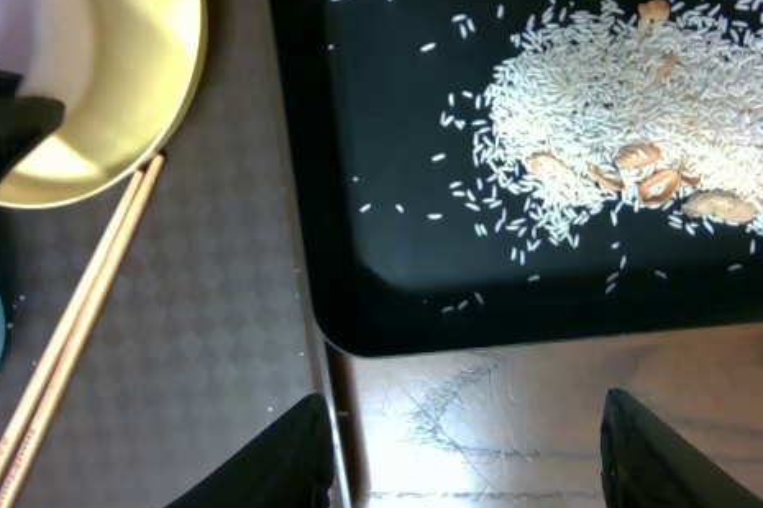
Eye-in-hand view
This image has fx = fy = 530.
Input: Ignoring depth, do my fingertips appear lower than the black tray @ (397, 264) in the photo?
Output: Yes
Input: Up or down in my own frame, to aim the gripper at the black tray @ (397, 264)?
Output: Down
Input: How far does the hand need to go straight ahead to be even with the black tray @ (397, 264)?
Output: About 16.4cm
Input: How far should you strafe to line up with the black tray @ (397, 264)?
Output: Left 3.0cm
